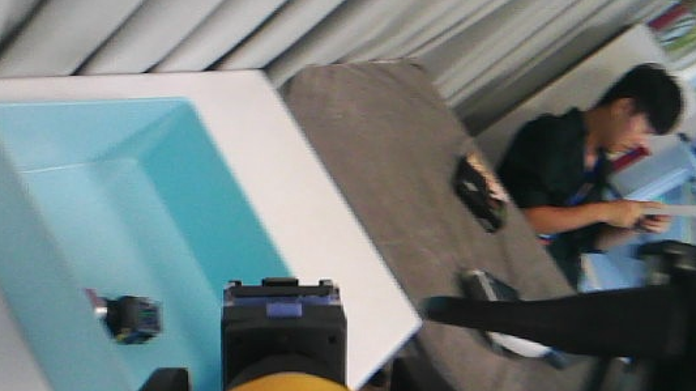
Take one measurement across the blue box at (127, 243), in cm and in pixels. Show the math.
True size ≈ 25.0 cm
Opposite edges: (11, 306), (236, 185)
Apparent size = √((236 − 11)² + (306 − 185)²) = 255 px
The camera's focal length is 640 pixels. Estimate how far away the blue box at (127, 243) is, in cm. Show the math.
Distance = focal length × true size ÷ apparent size = 640 × 25.0 ÷ 255 = 62.7 cm
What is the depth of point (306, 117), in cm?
109.9
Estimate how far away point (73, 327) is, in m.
0.48
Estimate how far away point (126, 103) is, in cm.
59.4
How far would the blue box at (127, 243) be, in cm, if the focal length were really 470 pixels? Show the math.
Distance = focal length × true size ÷ apparent size = 470 × 25.0 ÷ 255 = 46.1 cm
